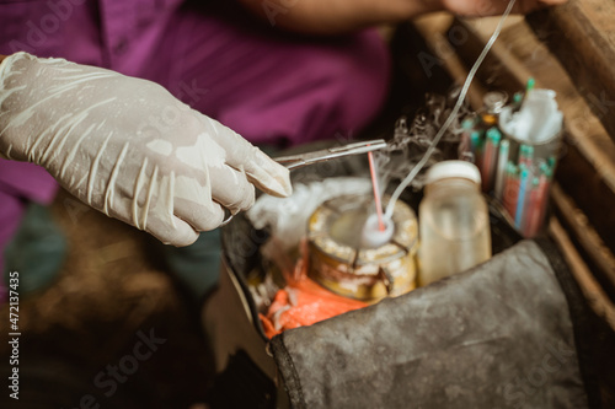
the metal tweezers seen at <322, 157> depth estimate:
56 centimeters
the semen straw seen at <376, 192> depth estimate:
61 centimeters
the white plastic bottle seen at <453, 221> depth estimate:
63 centimeters
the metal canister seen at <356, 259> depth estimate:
61 centimeters
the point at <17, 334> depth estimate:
83 centimeters
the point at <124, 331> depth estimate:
83 centimeters
